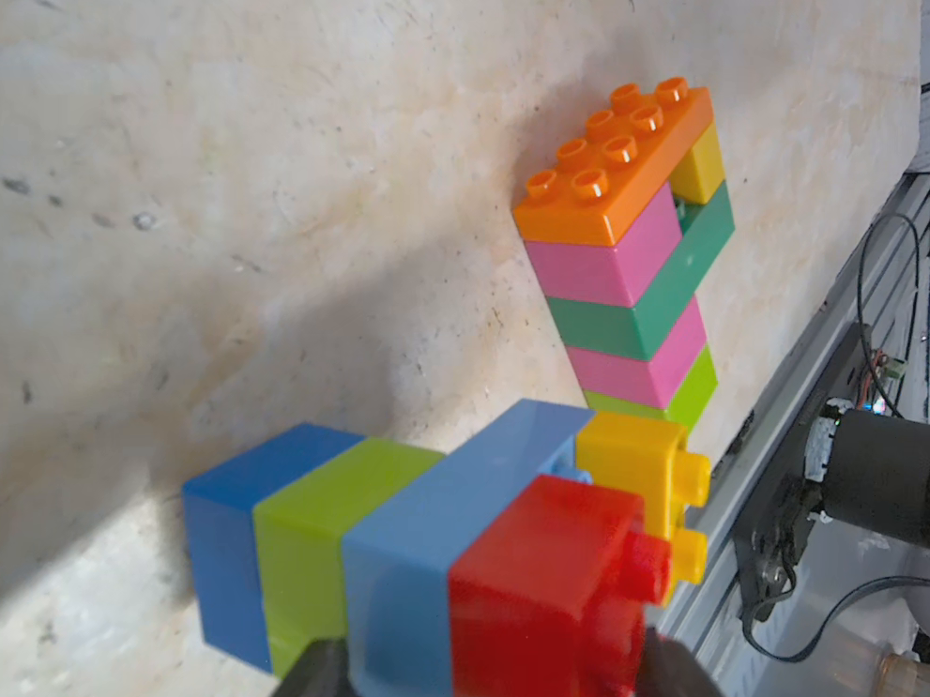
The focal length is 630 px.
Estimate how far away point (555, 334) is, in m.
0.193
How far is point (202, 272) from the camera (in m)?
0.115
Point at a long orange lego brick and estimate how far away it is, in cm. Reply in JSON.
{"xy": [587, 200], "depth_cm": 15.8}
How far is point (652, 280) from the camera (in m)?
0.171
